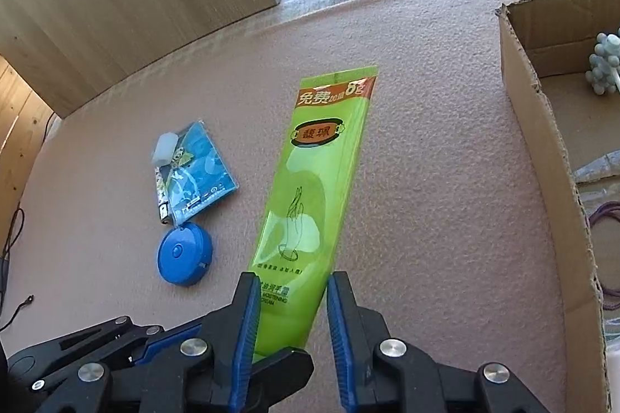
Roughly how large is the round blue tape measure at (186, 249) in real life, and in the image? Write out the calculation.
Physical size ≈ 4.9 cm
Edges: (170, 283), (199, 225)
Apparent size = √((199 − 170)² + (283 − 225)²) = 65 px
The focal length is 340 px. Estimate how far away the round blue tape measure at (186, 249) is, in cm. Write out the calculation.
Depth = focal length × physical size / apparent size = 340 × 4.9 / 65 = 25.6 cm
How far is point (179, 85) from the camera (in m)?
0.388
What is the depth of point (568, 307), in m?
0.114
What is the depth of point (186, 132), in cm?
31.7
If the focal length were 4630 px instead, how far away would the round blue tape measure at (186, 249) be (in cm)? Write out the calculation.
Depth = focal length × physical size / apparent size = 4630 × 4.9 / 65 = 349.0 cm
